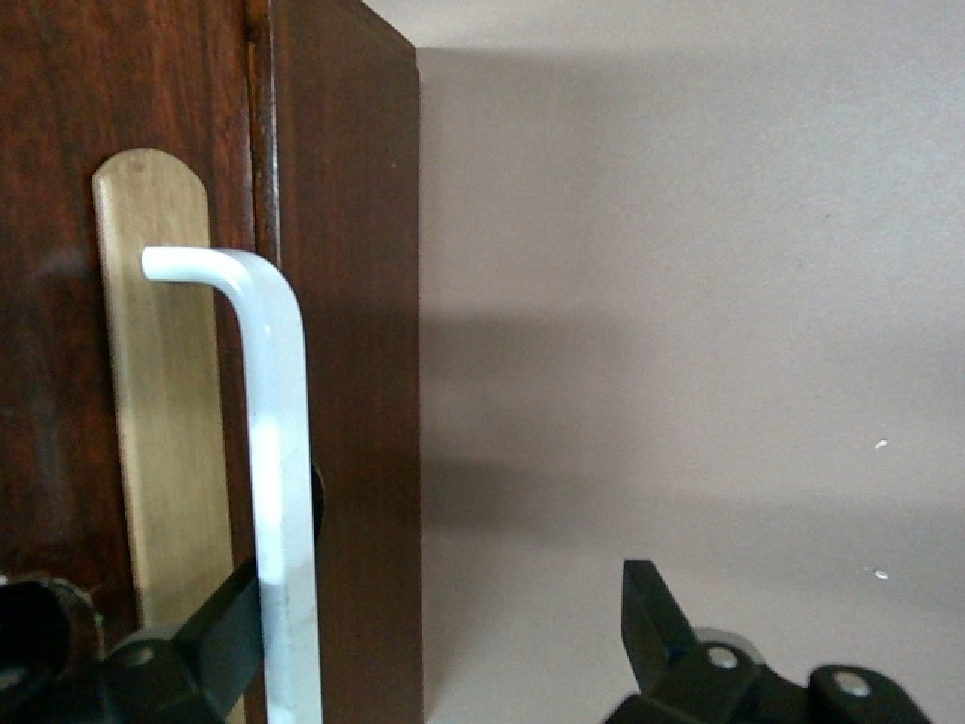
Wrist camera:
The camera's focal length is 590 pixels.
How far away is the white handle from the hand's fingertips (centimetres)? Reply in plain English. The gap is 9.5cm.
